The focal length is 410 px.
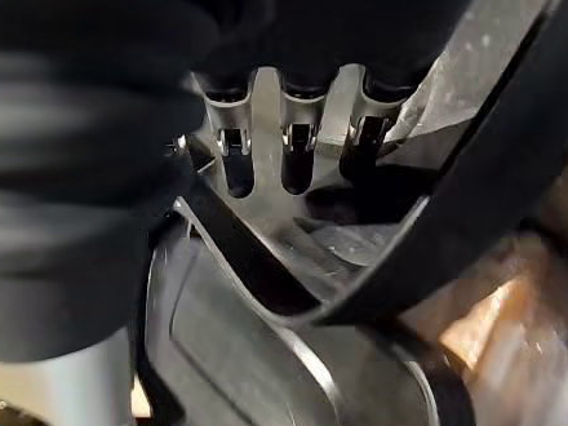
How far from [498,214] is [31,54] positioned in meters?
0.106

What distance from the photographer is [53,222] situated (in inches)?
2.09

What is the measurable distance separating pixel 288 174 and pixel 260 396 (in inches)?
4.51

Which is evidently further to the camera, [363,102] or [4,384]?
[363,102]

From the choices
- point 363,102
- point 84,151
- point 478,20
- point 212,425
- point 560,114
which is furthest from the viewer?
point 212,425

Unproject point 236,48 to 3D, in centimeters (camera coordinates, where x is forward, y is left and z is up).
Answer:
(8.1, 0.9, 3.1)

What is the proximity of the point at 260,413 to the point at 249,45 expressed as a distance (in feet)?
0.580

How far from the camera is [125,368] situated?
0.074 m

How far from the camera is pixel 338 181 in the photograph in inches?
7.48

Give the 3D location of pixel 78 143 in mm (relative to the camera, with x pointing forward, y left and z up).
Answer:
(50, 25, 8)

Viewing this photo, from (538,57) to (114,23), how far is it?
3.18 inches

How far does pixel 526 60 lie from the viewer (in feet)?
0.283

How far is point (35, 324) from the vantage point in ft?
0.195

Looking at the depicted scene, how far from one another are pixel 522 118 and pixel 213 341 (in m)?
0.193

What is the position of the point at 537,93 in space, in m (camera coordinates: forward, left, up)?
(0.091, -0.053, 0.025)

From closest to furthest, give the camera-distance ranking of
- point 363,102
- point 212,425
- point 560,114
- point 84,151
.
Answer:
point 84,151
point 560,114
point 363,102
point 212,425

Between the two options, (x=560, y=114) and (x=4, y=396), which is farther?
(x=560, y=114)

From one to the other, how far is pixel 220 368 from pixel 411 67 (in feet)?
0.615

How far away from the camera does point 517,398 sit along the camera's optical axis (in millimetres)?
143

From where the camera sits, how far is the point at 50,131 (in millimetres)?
48

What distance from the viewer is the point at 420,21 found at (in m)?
0.080

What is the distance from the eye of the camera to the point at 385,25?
0.261 ft

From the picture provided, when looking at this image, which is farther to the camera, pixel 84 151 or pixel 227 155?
pixel 227 155
